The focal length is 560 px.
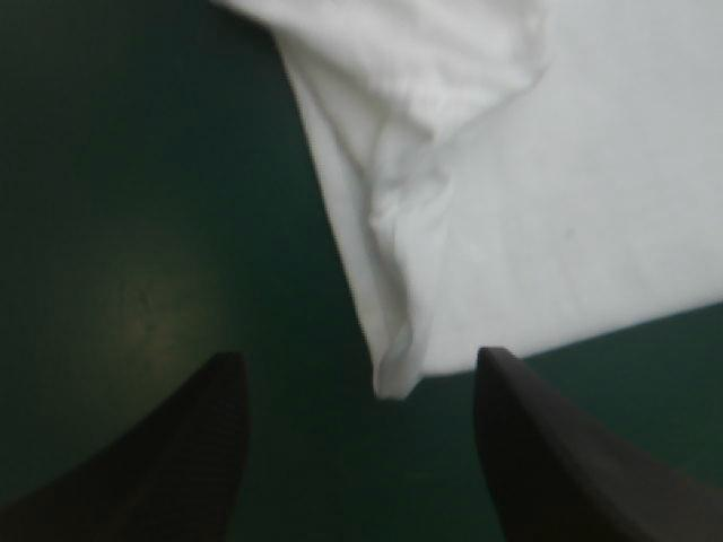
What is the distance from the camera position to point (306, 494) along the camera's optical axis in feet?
0.685

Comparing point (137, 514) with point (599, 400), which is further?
point (599, 400)

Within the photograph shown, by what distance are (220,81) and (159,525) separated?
0.508 feet

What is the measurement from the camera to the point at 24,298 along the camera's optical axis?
20.3cm

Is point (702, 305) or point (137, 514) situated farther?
point (702, 305)

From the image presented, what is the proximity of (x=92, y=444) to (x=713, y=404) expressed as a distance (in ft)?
0.742

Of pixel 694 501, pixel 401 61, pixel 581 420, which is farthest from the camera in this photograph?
pixel 401 61

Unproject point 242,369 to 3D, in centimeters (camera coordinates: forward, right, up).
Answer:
(11.4, -2.3, -2.6)

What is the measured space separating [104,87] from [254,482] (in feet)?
0.501

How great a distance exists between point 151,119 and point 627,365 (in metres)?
0.191

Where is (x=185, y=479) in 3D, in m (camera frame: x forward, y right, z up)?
(0.083, -0.025, -0.035)

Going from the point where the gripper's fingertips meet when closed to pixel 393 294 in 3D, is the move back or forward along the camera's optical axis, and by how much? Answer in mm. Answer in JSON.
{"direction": "forward", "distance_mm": 79}

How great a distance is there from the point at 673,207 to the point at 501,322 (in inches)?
2.87

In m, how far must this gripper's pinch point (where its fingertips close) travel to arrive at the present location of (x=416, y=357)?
0.084

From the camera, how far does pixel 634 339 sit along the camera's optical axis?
7.94 inches

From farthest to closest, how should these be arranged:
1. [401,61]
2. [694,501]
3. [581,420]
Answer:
[401,61], [581,420], [694,501]

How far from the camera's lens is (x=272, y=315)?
0.201 m

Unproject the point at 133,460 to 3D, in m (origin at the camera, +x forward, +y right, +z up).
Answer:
(0.078, -0.031, -0.030)

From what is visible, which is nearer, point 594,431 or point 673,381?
point 594,431

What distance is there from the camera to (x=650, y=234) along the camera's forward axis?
19.9cm

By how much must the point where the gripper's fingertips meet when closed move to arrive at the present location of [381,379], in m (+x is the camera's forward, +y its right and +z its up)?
(0.083, 0.007, -0.018)

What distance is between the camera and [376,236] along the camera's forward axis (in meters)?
0.198

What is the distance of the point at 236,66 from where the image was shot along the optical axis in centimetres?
19.4

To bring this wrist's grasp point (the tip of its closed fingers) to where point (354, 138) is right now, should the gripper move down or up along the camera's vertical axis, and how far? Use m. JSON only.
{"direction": "up", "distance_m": 0.068}

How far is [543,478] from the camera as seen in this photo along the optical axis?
8.2 cm

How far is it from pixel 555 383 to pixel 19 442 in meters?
0.197

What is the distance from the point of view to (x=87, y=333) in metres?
0.203
